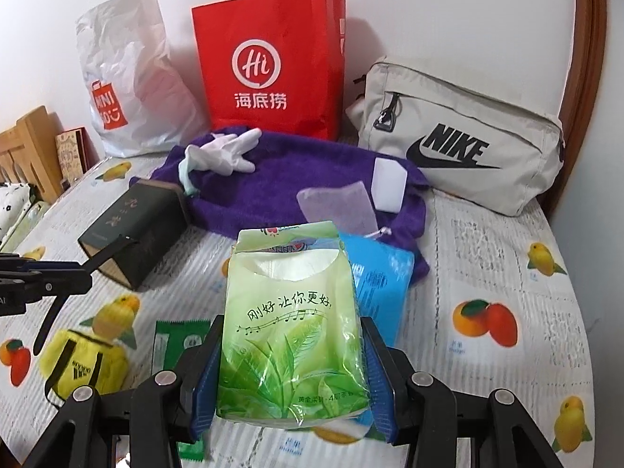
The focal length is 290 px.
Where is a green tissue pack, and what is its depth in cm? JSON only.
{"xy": [292, 359], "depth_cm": 9.3}
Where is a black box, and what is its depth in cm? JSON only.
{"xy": [150, 214], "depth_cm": 28.7}
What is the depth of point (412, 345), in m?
0.24
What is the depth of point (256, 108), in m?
0.45
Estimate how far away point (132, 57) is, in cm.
34.6
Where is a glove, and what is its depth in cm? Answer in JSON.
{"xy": [221, 157], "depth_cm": 40.0}
